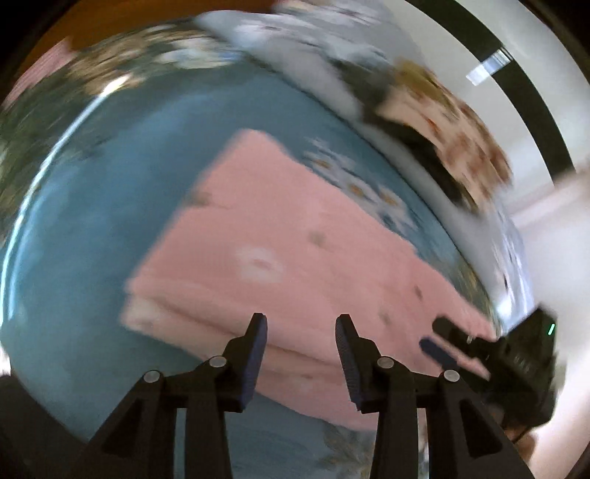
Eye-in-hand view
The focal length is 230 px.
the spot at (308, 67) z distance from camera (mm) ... 356
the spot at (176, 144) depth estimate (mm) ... 237
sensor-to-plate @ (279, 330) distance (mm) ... no plate visible
